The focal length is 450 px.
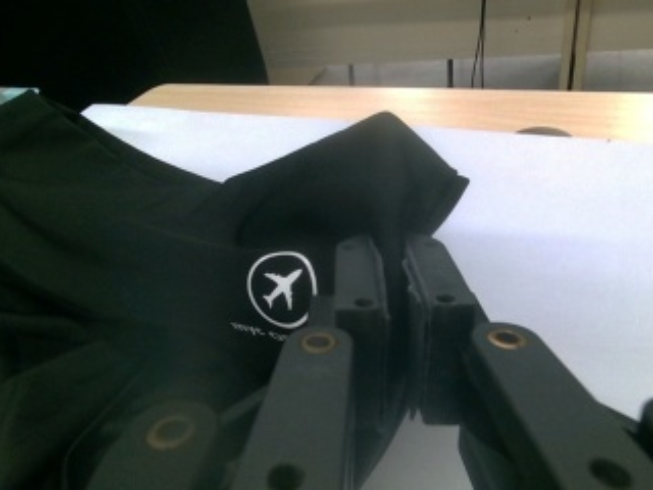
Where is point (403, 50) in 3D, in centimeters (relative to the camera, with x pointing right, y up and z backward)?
(25.0, 63.5, -142.8)

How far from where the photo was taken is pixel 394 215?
136 mm

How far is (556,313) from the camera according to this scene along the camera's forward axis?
0.655 ft

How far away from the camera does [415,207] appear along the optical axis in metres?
0.144

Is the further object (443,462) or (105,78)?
(105,78)

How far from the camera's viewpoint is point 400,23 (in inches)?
53.95

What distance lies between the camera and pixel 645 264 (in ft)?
0.671

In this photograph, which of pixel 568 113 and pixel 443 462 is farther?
pixel 568 113

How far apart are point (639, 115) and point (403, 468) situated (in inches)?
12.23

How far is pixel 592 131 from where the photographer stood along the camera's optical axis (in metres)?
0.317

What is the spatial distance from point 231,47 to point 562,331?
1216mm

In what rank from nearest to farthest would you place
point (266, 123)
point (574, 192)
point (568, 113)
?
point (574, 192)
point (568, 113)
point (266, 123)

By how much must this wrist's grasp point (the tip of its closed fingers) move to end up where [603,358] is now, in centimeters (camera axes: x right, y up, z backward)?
(10.1, -4.1, -6.7)

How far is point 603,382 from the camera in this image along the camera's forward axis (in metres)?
0.172

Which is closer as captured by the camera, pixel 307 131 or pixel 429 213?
pixel 429 213

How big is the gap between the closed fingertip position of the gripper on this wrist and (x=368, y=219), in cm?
3.3

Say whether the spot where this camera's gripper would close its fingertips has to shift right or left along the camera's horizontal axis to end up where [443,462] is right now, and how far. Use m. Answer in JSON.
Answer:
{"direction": "right", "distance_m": 0.031}

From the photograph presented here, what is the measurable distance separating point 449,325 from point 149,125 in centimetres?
48.2

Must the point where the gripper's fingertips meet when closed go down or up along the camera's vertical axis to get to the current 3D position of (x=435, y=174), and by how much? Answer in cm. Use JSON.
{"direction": "up", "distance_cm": 3.0}

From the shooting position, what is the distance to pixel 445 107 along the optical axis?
396 mm

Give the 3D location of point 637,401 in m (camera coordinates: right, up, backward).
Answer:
(0.120, -0.060, -0.164)

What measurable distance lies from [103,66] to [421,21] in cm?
91.0

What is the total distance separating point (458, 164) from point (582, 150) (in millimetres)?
78

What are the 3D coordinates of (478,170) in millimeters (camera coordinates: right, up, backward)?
(101, 49, -288)

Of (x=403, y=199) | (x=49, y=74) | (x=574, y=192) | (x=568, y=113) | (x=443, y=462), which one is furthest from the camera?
(x=49, y=74)

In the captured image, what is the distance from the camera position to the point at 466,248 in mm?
243
